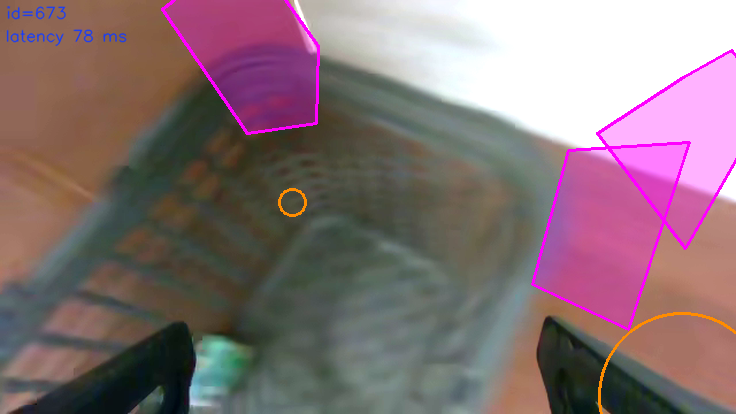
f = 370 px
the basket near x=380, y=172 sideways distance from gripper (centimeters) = 1.2 right
